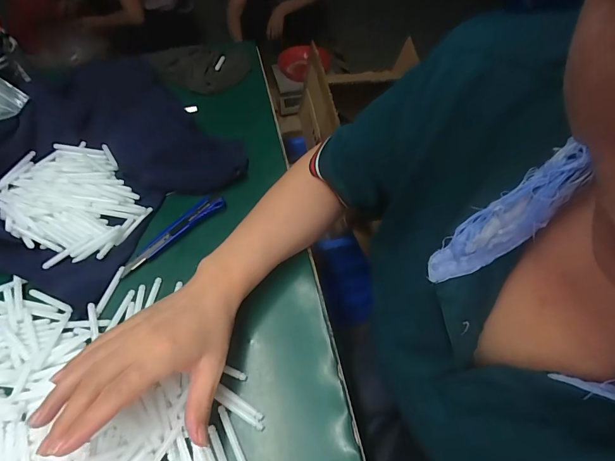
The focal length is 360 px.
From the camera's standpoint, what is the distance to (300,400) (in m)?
0.314

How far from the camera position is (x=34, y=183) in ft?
1.378

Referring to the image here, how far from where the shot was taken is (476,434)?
241mm

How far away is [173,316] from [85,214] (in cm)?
20.4

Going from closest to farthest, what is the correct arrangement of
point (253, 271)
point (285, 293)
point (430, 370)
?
point (430, 370) < point (253, 271) < point (285, 293)

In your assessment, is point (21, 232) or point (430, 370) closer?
point (430, 370)

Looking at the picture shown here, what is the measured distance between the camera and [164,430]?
291 mm

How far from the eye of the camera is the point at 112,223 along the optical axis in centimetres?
41.1

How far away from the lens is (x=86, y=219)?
39.9 centimetres

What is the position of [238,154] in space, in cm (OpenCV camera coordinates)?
(-8.9, -9.9, 46.6)

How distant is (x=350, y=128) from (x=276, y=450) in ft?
0.933

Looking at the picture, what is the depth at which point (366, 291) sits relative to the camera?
2.907ft

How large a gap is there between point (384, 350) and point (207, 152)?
0.306 m

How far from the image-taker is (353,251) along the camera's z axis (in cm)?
69.7

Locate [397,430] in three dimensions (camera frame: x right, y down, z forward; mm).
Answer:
(92, 206, 370)

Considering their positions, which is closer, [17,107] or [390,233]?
[390,233]

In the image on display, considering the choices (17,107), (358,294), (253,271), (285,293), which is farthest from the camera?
(358,294)

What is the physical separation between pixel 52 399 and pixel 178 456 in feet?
0.340

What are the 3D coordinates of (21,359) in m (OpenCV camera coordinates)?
(-0.259, 0.117, 0.325)

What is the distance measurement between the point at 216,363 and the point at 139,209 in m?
0.223

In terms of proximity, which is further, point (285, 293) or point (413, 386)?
point (285, 293)

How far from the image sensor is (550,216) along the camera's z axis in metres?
0.186

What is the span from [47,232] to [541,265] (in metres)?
0.453
